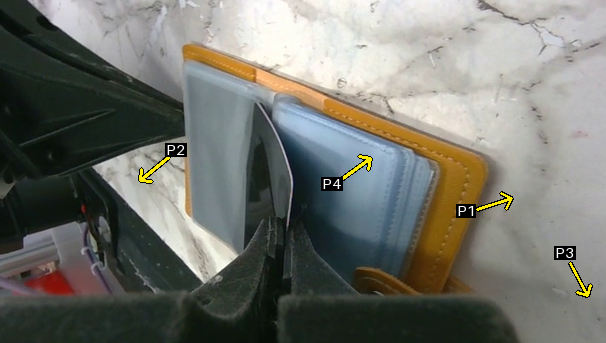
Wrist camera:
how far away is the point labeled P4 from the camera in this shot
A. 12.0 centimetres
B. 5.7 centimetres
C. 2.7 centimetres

A.

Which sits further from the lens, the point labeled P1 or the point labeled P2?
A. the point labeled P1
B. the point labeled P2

B.

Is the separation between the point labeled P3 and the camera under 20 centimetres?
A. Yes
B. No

A.

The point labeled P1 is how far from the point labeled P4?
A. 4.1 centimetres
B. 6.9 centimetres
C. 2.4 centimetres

A.

